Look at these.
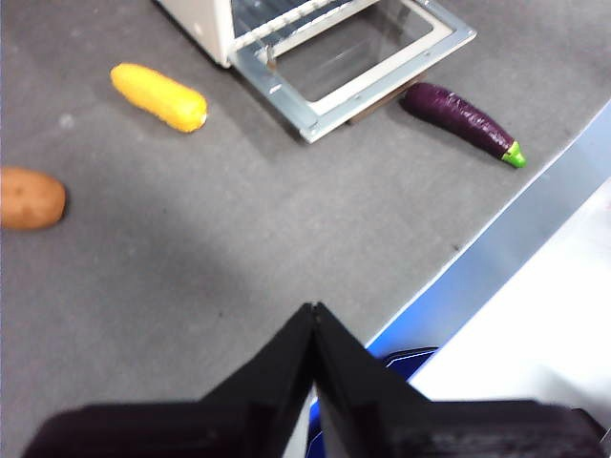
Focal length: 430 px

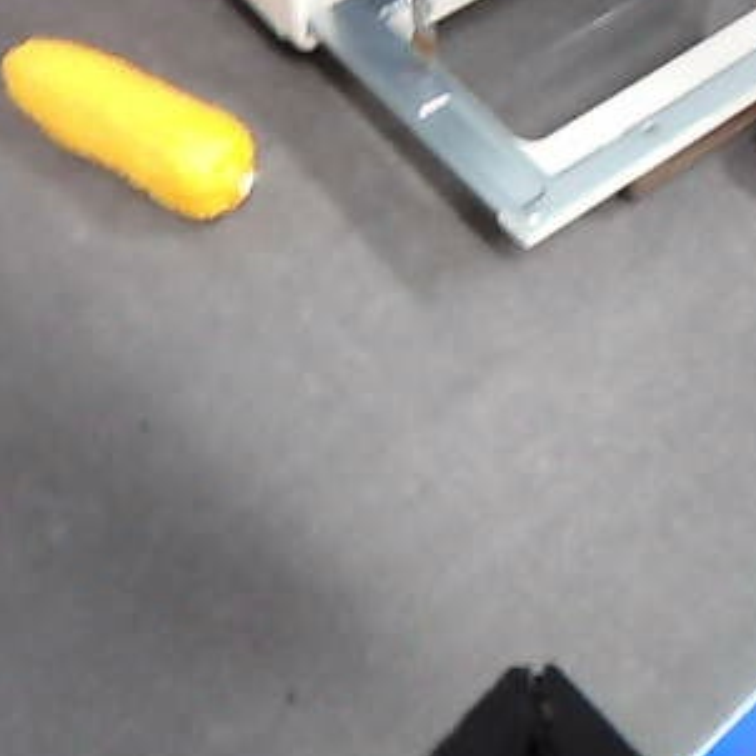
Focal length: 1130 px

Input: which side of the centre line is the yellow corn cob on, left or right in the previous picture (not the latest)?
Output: Left
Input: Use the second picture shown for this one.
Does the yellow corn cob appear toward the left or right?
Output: Left
